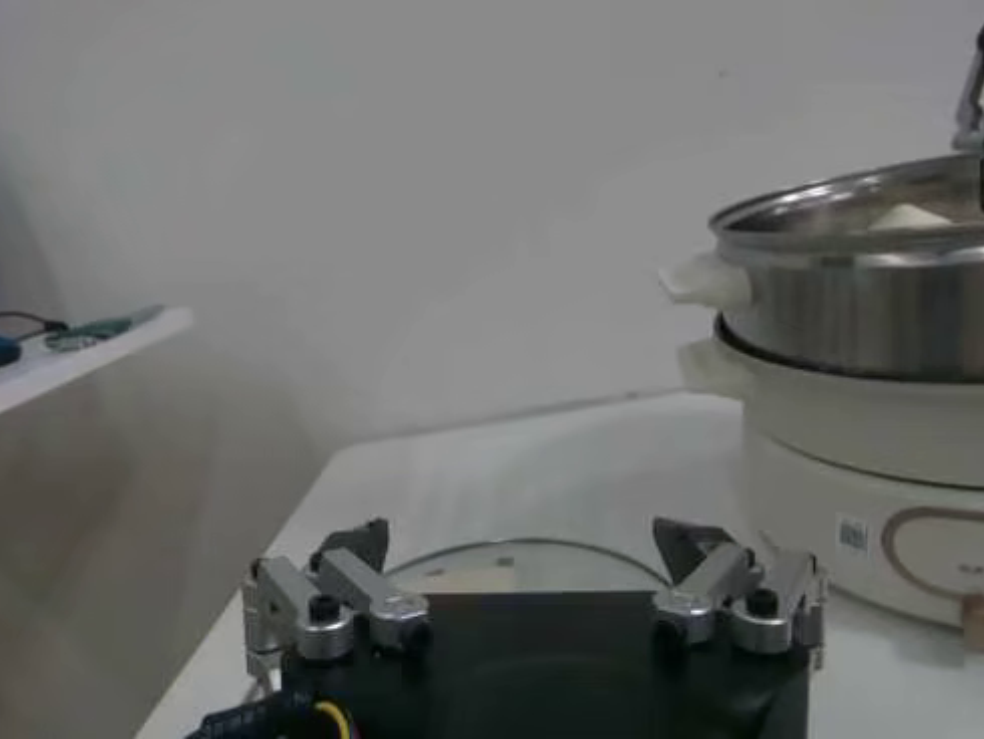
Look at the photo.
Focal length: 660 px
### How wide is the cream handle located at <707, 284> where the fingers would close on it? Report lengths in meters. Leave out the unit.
0.048

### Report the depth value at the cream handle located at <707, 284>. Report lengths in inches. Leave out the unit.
15.4

